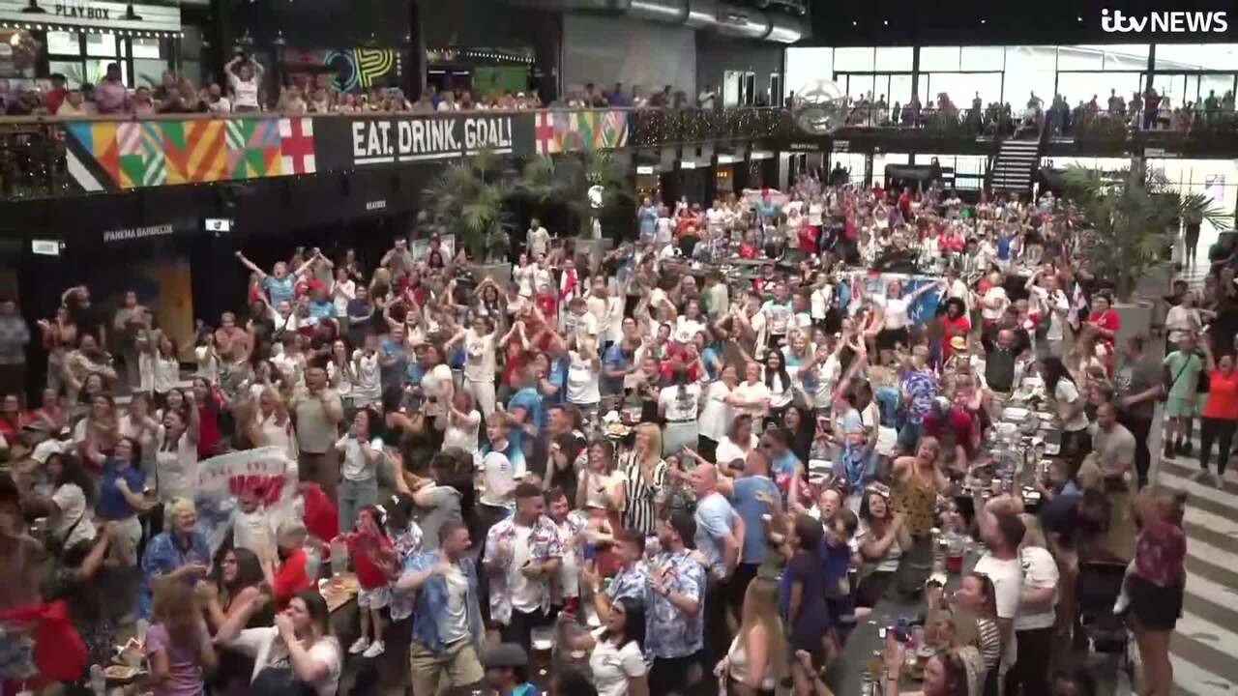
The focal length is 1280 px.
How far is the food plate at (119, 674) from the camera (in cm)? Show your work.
Endpoints: (103, 672), (139, 673)
Physical span ≈ 20.6 cm
Apparent span = sqrt((139 - 103)^2 + (673 - 672)^2) = 36 px
Distance = focal length * physical span / apparent span = 1280 * 20.6 / 36 = 732.4 cm
